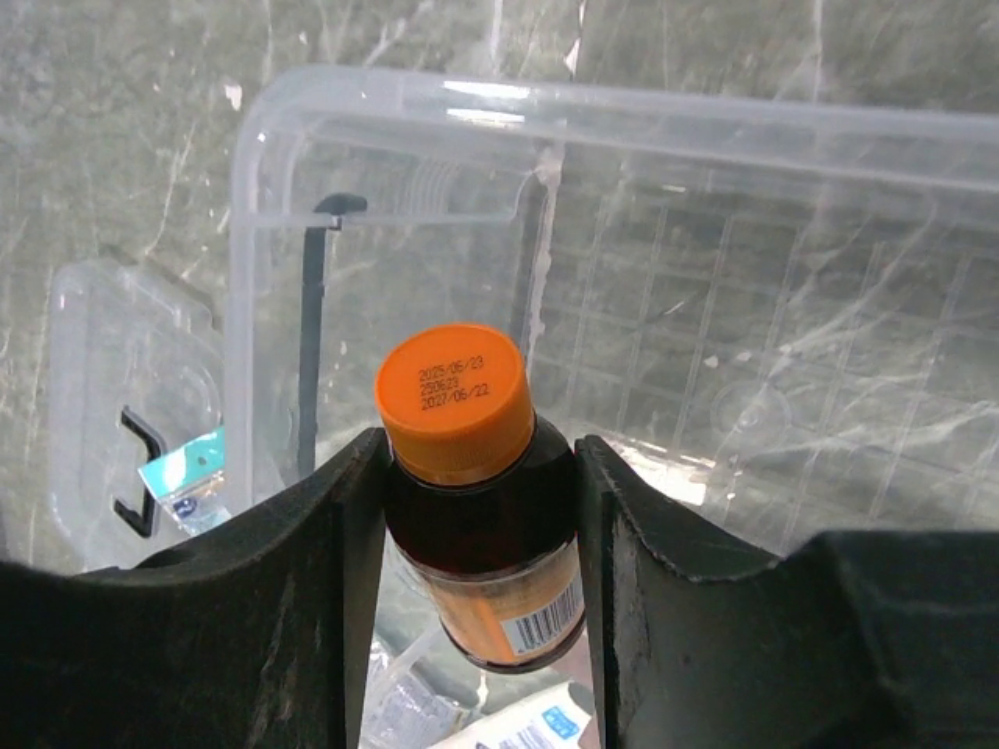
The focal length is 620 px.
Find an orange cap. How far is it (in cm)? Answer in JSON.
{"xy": [453, 403], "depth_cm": 10.9}
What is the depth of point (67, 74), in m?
0.36
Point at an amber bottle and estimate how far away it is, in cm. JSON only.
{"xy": [484, 578], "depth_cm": 12.4}
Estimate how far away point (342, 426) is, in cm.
30.9
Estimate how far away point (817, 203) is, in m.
0.19
